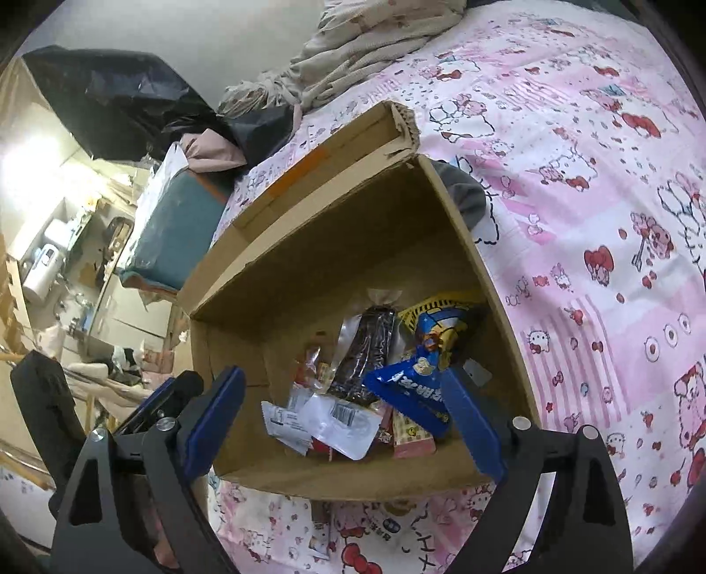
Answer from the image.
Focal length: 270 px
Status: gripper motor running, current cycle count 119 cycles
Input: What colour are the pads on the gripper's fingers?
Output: The pads on the gripper's fingers are dark blue.
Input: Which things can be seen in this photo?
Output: In view are a cardboard box, snack packets, a bed with a cartoon-print sheet, crumpled fabric, a black plastic sheet or bag, and two gripper fingers.
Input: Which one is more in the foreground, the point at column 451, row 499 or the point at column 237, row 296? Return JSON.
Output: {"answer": "point at column 451, row 499"}
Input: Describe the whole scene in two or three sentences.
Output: An open container holding several packaged items rests on a bed with patterned bedding, with a gripper's two fingers reaching toward it. Crumpled fabric lies at the far end of the bed, and a cluttered area of the room is visible on the left.
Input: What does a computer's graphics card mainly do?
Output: A graphics card mainly processes and renders the images shown on a display.
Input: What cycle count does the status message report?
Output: The status message reports 119 cycles.
